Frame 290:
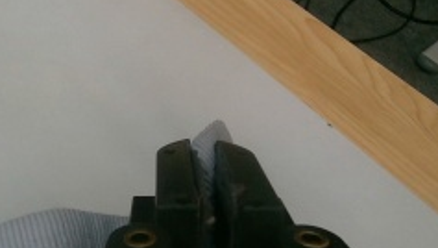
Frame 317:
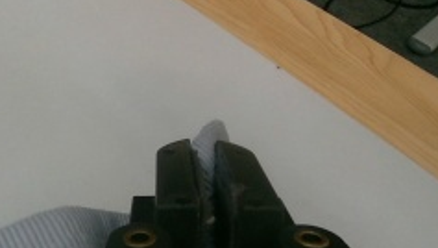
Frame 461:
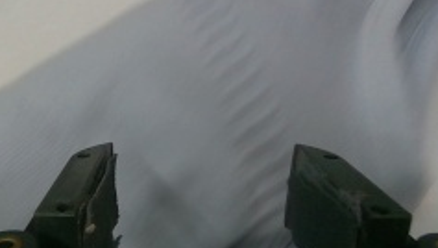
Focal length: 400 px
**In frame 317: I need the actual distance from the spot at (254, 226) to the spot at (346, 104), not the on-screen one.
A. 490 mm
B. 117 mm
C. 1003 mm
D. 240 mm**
D.

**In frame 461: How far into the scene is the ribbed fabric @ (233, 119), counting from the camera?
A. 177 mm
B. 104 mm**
A.

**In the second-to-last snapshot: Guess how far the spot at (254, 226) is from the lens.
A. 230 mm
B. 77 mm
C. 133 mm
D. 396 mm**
B.

